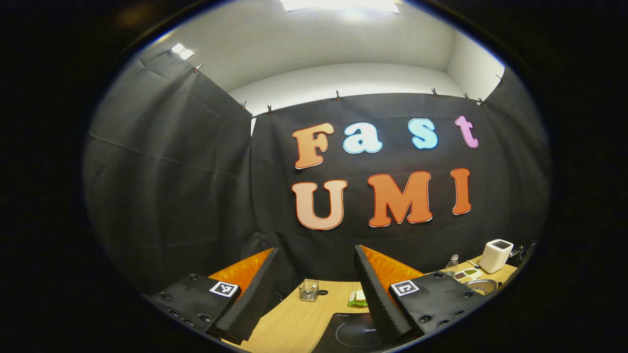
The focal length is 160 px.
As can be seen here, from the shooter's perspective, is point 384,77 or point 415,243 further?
point 384,77

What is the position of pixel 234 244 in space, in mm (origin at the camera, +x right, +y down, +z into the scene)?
(-393, 378, 632)

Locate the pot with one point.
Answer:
(478, 284)

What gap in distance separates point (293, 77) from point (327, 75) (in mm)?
531

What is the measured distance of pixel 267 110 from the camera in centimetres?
105.5

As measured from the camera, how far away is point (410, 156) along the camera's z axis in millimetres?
630

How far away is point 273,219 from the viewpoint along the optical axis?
0.814 m

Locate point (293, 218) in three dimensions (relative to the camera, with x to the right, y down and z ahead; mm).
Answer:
(-109, 248, 794)

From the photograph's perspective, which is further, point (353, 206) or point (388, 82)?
point (388, 82)

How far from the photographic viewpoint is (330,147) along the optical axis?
780mm

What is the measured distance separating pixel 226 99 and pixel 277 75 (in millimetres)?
1781

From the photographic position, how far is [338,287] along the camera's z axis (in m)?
0.604

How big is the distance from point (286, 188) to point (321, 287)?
64.6cm

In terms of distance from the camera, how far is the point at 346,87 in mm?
1521

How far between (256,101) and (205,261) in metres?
2.205

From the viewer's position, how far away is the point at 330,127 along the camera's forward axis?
80.6 cm

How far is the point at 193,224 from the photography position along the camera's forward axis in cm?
46.6

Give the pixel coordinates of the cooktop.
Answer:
(353, 333)

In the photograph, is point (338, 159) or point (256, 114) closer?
point (338, 159)
